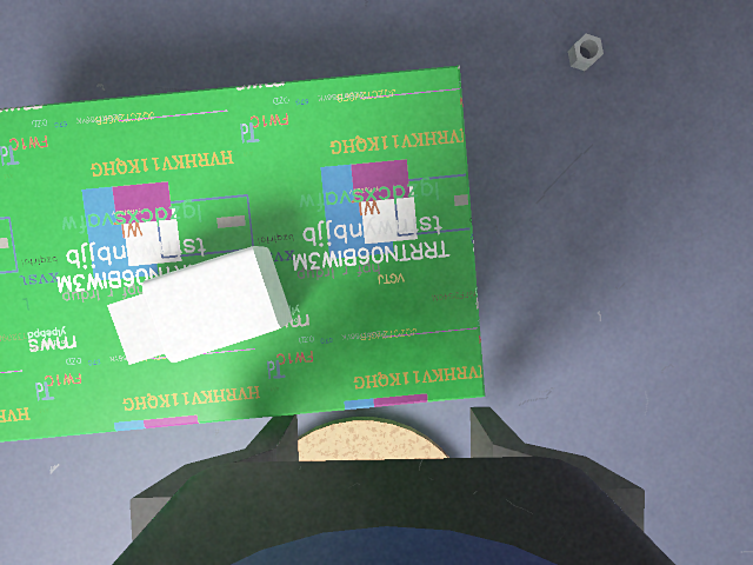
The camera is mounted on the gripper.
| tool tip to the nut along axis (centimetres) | 1.4 |
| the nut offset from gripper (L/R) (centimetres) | right: 7.6 |
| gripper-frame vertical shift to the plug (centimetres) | up: 4.9 |
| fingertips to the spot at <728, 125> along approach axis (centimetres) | 1.7 |
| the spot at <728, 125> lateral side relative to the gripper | right |
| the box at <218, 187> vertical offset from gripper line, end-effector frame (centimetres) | up: 8.1 |
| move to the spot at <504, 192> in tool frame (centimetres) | right: 4.6, up: 8.7 and forward: 1.7 |
